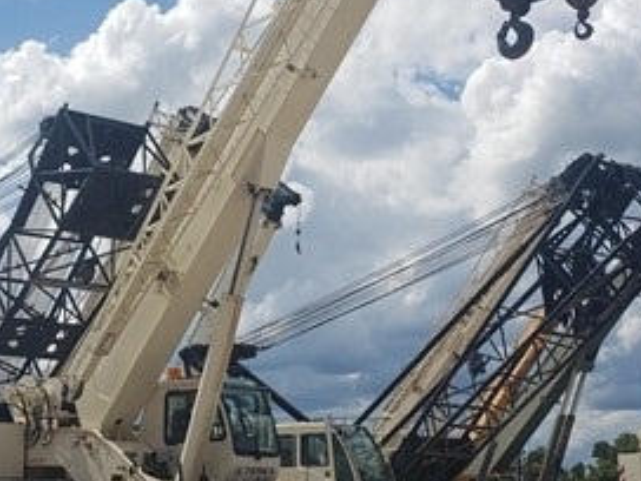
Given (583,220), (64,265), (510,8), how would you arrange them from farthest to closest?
(583,220) → (64,265) → (510,8)

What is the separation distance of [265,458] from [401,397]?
60.2 feet

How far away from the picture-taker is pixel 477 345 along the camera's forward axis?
113 feet

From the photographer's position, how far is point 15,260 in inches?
1082

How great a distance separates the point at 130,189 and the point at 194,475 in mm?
11208

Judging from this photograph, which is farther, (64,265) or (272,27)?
(64,265)

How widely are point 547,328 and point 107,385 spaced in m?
18.3

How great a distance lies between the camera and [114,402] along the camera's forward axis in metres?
17.2

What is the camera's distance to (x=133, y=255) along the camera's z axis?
1767 cm

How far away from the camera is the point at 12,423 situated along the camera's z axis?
1796 centimetres

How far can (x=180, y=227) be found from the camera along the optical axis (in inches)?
676

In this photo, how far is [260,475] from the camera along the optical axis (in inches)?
656

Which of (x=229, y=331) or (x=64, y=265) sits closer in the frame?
(x=229, y=331)

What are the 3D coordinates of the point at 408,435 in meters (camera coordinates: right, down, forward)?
(2.11, 4.65, 33.87)

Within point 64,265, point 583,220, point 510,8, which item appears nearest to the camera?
point 510,8

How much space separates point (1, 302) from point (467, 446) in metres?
12.6

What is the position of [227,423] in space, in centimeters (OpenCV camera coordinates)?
(-111, 216, 1665)

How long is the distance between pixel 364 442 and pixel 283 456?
7.38 ft

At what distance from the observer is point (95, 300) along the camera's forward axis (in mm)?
26437

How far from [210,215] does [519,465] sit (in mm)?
23519

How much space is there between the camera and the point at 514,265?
3402cm

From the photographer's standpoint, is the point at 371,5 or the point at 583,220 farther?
the point at 583,220

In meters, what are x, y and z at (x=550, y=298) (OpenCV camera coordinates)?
(5.54, 1.38, 34.06)
